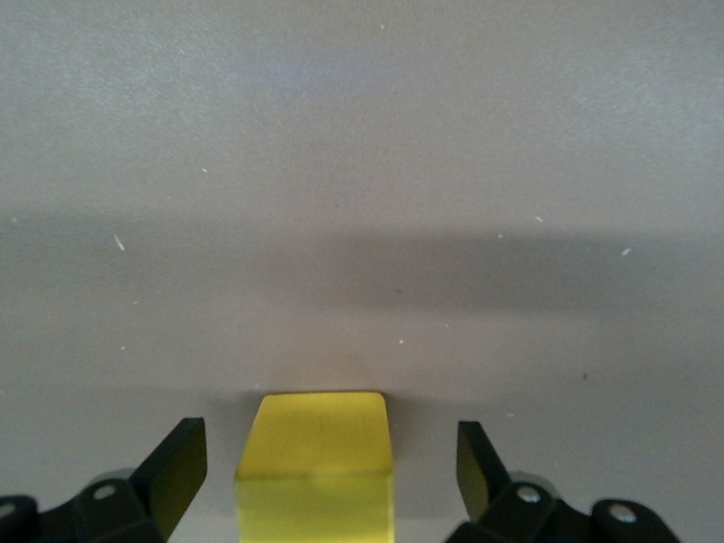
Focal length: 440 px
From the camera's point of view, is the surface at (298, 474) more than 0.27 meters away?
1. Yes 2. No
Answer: 2
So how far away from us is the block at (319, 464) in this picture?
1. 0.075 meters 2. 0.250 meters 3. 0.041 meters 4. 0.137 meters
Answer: 4
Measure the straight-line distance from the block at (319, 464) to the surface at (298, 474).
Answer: 0.007 meters
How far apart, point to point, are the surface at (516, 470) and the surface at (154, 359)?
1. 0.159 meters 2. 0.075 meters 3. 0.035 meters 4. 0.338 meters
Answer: 1
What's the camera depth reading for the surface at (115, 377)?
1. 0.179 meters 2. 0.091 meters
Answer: 1
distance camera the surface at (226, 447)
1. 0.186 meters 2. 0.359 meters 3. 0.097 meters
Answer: 1
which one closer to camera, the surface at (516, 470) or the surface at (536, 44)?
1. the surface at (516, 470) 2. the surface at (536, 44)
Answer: 2
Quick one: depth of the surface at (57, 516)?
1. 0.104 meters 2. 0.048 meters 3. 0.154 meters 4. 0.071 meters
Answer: 1
